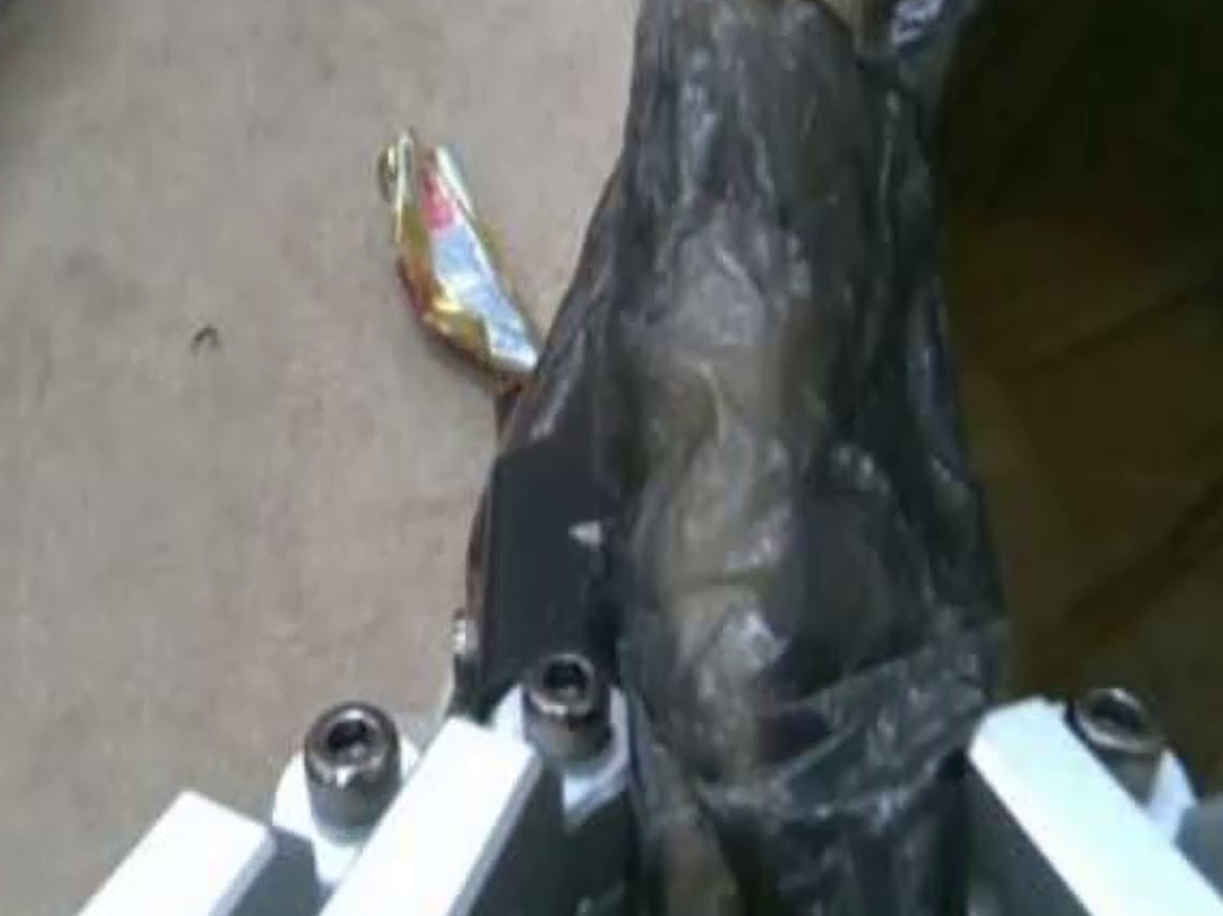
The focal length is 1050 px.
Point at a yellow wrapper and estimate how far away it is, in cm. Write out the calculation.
Position in the image: (449, 262)
Opposite edges: (402, 284), (493, 242)
Apparent size = √((493 − 402)² + (284 − 242)²) = 100 px
Real size ≈ 6.0 cm
Distance = focal length × real size ÷ apparent size = 1050 × 6.0 ÷ 100 = 63.0 cm
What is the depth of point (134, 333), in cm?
62.2
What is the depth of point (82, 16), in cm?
81.4
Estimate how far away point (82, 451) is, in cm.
57.5
